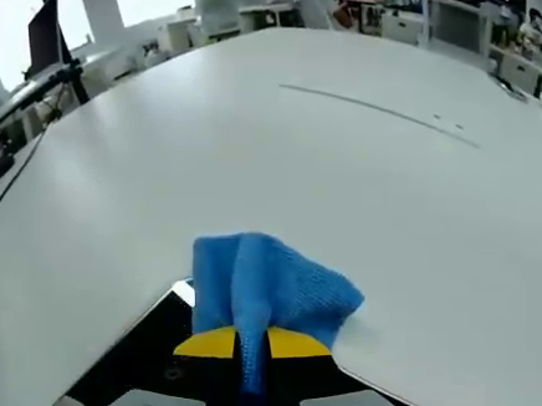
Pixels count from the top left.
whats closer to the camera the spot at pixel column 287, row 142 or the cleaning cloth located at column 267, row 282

cleaning cloth located at column 267, row 282

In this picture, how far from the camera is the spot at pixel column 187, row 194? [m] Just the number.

0.216

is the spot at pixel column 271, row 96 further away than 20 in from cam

No.

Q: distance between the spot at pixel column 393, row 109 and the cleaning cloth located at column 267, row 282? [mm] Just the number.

296

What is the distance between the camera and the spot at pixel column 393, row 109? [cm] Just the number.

30.5

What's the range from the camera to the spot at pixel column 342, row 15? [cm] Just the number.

150.1

